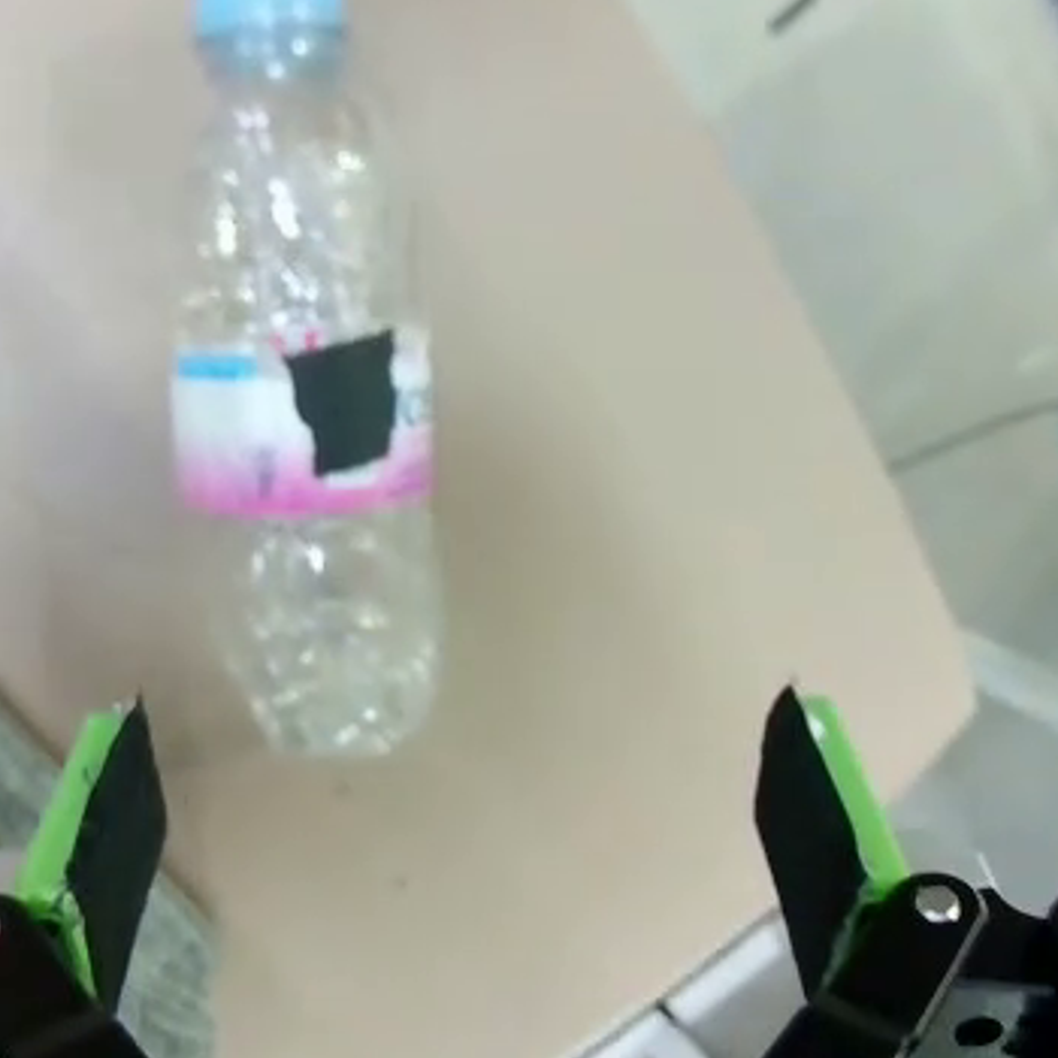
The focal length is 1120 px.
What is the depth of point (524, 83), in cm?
26.5
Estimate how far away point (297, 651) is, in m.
0.227
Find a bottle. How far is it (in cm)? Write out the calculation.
Position in the image: (300, 403)
Edges: (177, 360), (428, 351)
Size in the image = √((428 - 177)² + (360 - 351)²) = 251 px
Actual size ≈ 5.1 cm
Distance from the camera = focal length · actual size / size in the image = 1120 · 5.1 / 251 = 22.8 cm
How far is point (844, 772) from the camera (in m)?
0.116
